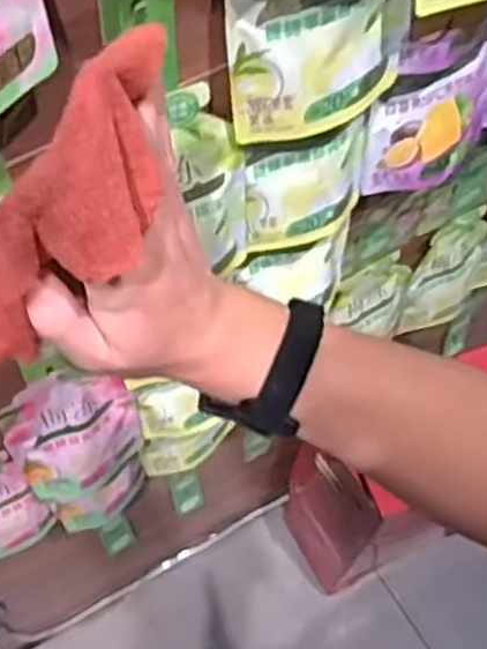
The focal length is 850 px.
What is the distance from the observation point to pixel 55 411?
0.783m

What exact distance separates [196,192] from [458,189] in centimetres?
40.8

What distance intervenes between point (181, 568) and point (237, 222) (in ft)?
3.445

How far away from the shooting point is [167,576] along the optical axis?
1.556 m

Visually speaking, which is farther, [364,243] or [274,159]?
[364,243]

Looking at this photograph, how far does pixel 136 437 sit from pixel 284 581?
31.53 inches

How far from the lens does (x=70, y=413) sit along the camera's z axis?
0.793 m

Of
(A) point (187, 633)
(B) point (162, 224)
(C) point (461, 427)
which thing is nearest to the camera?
(B) point (162, 224)

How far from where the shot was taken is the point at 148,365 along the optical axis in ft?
1.404

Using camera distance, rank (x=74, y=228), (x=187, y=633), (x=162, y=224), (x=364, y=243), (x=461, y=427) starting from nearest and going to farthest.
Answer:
(x=74, y=228)
(x=162, y=224)
(x=461, y=427)
(x=364, y=243)
(x=187, y=633)

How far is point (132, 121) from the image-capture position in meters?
0.344

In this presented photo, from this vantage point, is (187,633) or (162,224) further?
(187,633)

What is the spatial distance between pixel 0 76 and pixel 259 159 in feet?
0.812

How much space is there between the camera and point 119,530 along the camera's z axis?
47.21 inches

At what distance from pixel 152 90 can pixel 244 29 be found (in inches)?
6.35

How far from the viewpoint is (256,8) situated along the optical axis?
504 millimetres

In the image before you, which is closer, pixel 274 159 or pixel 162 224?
pixel 162 224

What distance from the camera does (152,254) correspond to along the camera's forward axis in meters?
0.399

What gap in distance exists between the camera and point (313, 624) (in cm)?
155.4

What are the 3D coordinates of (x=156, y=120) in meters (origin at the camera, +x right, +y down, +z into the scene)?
(-0.040, -0.094, 0.388)

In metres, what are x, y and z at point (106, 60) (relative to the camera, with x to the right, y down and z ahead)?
(-0.054, -0.104, 0.332)

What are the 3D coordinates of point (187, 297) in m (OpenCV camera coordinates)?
(-0.029, -0.014, 0.435)

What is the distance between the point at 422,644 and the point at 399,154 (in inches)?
42.66
